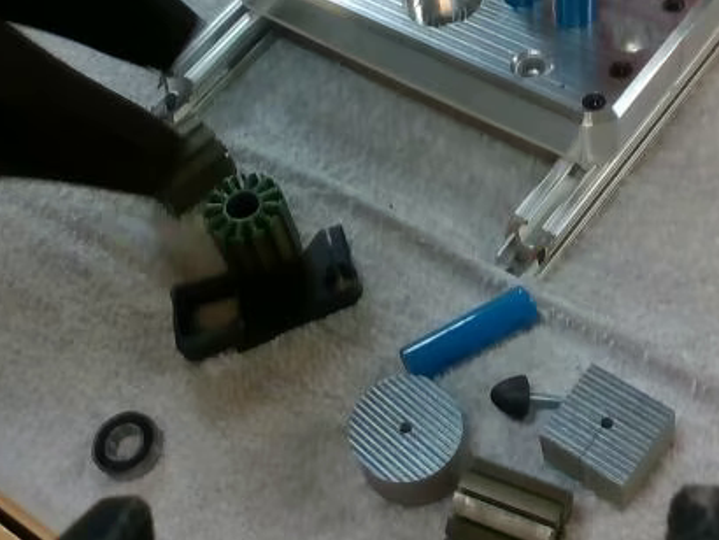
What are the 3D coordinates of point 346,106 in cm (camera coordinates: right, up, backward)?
(-0.7, 9.3, -60.1)

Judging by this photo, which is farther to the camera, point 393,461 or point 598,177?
point 598,177

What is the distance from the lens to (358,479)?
0.470 metres

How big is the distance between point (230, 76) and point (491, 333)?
0.758 feet

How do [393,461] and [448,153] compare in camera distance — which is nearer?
[393,461]

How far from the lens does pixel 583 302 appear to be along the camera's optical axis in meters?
0.503

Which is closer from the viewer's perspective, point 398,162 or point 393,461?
point 393,461

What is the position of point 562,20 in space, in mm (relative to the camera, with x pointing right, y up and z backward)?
(97, 120, -513)

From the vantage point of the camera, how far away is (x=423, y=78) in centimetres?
56.1

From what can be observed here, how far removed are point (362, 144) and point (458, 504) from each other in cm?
22.9

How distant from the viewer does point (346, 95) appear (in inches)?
23.83

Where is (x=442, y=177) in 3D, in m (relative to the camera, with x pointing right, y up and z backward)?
(0.044, 0.048, -0.558)

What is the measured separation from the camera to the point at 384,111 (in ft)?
1.949

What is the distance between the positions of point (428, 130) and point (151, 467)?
231 millimetres

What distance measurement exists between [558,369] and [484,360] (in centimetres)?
3.3

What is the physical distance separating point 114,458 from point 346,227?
0.528 ft

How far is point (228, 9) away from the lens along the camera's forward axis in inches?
24.67

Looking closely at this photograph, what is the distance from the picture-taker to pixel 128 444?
498 mm

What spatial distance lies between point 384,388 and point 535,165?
164 millimetres

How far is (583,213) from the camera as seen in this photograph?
0.510 meters

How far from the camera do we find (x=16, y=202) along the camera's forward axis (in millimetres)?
595
